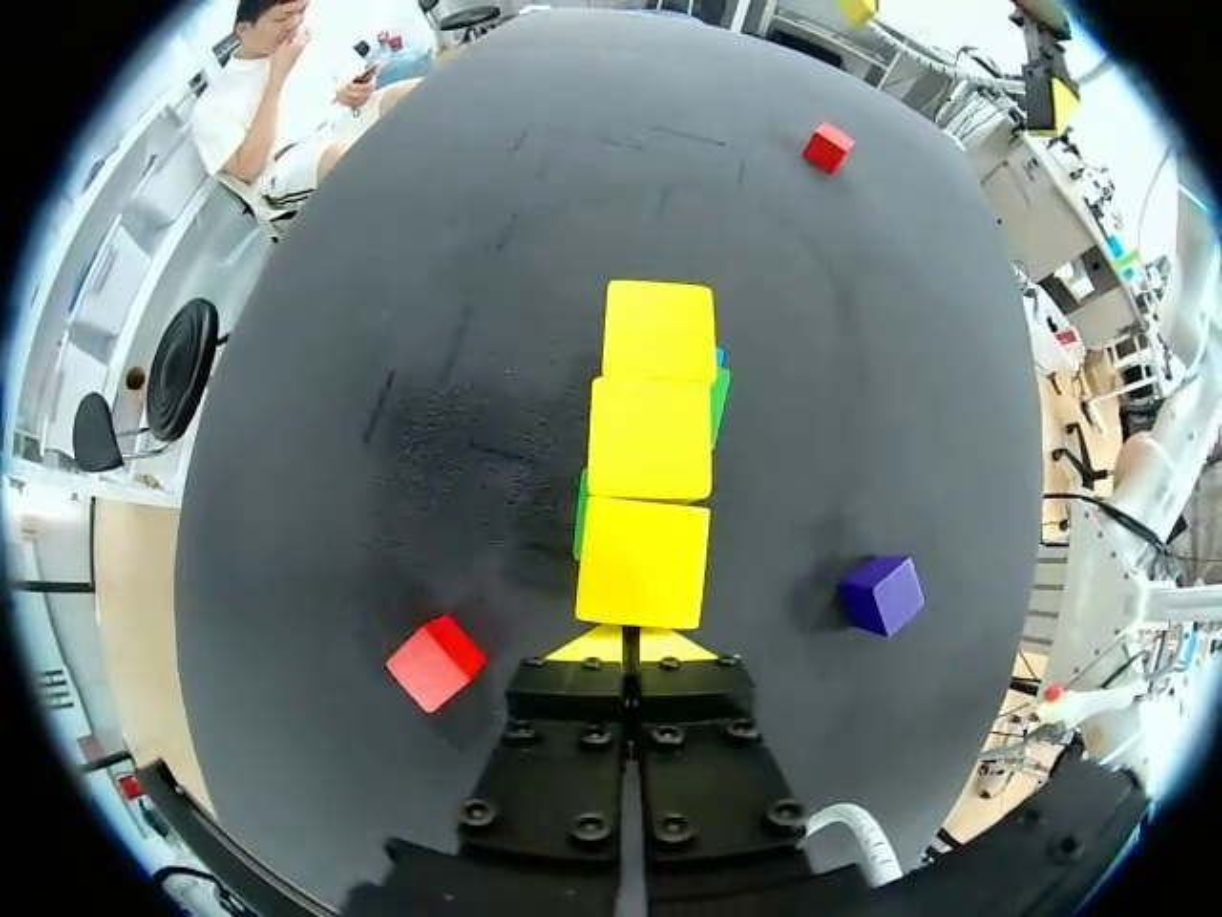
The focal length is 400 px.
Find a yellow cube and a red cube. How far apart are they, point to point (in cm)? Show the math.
Yellow cube: at (646, 549), depth: about 9.1 cm
Red cube: at (440, 660), depth: about 14.3 cm
Offset across the image: about 10.5 cm
Depth offset = 14.3 - 9.1 = 5.2 cm
Distance = sqrt(offset across the image^2 + depth offset^2) = sqrt(10.5^2 + 5.2^2) = 11.7 cm
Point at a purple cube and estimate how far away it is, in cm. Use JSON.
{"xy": [884, 597], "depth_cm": 15.9}
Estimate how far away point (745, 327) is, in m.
0.206
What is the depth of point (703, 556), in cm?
9.2
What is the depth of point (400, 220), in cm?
20.1
